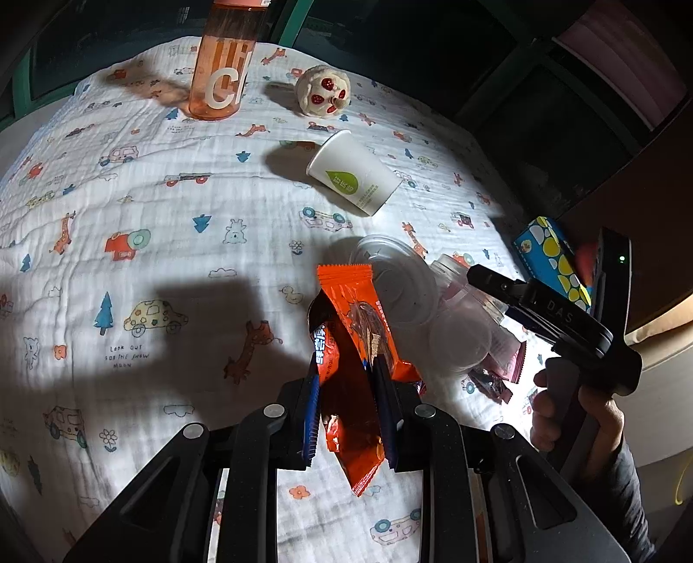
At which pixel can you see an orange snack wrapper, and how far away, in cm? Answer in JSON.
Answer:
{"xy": [360, 329], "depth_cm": 11.6}

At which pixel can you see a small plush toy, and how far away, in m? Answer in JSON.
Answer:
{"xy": [323, 91], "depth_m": 0.298}

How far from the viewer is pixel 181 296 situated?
0.168m

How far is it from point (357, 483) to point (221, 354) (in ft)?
0.396

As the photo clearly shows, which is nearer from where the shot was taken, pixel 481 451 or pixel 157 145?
pixel 481 451

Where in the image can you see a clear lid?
[390, 269]

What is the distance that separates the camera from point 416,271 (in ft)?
0.848

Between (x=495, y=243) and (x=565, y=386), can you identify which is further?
(x=495, y=243)

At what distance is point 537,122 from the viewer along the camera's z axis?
50.5 cm

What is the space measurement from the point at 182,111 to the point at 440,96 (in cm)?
68.3

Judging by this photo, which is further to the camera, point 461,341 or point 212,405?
point 461,341

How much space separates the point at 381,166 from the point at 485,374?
0.246 meters

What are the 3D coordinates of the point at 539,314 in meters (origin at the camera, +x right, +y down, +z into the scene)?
(0.128, 0.013, 0.142)

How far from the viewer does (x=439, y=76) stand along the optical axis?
20.04 inches

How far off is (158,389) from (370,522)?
0.580ft

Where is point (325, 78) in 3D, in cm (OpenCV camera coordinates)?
(-3.0, -30.9, 28.8)

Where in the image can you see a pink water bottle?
(223, 56)

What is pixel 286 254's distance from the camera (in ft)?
0.728

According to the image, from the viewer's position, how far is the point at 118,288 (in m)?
0.146

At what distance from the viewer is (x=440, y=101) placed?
599 mm

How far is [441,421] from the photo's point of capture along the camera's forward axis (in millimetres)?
67
